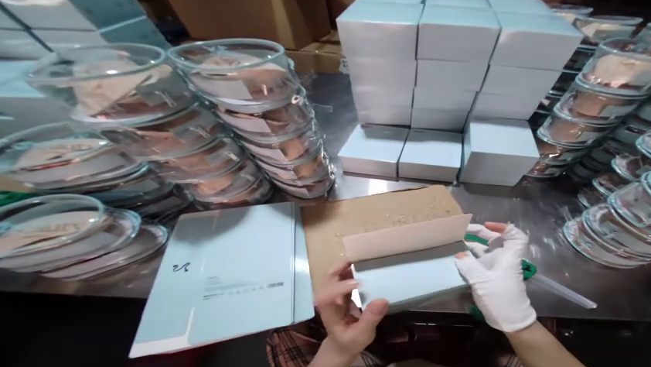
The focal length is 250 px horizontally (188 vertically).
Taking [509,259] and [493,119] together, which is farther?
[493,119]

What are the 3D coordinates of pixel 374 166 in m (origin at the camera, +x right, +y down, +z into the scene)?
(0.114, -0.055, 0.586)

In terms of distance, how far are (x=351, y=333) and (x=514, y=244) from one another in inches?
8.25

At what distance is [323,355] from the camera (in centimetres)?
26.2

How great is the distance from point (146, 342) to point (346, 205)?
0.40 meters

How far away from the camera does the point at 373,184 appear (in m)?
3.01

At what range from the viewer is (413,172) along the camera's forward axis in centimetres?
56.0

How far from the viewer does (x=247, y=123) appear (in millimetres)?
450

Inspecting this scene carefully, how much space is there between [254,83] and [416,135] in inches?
14.92

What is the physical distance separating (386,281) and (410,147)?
45.3 cm

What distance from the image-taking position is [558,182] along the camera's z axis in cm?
48.7

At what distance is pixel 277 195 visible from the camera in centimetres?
66.1

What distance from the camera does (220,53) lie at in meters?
0.43

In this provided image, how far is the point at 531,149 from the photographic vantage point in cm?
41.6

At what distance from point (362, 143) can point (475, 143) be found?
26.6cm

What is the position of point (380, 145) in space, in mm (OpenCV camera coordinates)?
(131, -120, 605)

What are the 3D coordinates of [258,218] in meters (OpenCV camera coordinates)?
(-0.123, 0.092, 0.536)

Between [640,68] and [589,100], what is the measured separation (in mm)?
75

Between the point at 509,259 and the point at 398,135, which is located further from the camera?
the point at 398,135

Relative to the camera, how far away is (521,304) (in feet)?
0.56
